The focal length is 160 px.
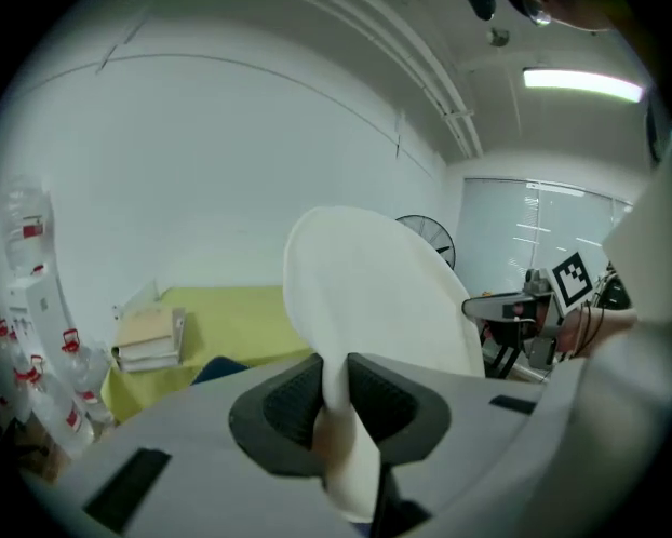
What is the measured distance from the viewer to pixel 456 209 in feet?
6.830

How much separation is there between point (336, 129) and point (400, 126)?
90.2 centimetres

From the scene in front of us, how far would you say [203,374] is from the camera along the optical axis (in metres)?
0.240

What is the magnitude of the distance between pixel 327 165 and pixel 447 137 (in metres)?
2.624

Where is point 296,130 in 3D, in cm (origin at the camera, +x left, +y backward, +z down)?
(25.6, -86.7, -91.4)

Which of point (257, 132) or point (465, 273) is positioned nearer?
point (257, 132)

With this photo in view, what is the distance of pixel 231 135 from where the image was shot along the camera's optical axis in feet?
2.207

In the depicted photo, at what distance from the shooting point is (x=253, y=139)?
74.9 cm

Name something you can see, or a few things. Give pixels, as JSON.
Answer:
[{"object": "white cushion", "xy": [367, 296]}]

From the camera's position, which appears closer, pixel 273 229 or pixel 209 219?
pixel 209 219

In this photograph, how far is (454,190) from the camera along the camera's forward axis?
81.89 inches

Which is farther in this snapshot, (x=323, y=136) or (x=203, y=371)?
(x=323, y=136)

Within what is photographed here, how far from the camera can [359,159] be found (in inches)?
46.83

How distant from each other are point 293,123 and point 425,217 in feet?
4.269

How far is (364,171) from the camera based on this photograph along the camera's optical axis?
1246 mm

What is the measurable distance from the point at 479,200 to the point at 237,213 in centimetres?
291.3

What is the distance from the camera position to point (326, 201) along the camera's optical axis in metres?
1.129

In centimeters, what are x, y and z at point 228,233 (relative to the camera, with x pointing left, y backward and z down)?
(61.3, -82.3, -20.3)
